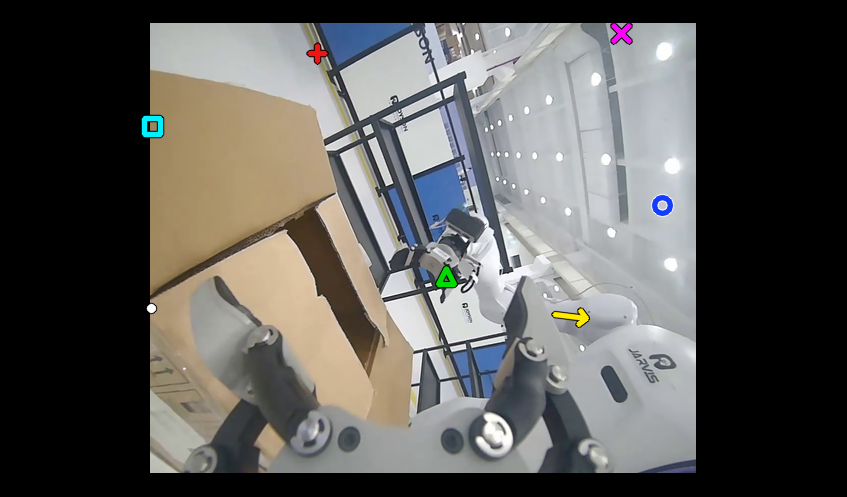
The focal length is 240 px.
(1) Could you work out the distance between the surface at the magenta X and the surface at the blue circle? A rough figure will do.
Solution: 247 centimeters
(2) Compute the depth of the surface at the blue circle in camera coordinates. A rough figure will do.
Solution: 365 centimeters
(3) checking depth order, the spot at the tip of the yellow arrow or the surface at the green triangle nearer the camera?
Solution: the surface at the green triangle
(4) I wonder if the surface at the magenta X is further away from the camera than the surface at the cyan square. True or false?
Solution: true
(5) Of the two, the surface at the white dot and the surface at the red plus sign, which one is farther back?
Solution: the surface at the red plus sign
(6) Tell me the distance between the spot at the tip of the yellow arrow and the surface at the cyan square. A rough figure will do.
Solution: 75 centimeters
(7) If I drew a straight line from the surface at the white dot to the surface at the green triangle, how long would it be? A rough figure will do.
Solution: 42 centimeters
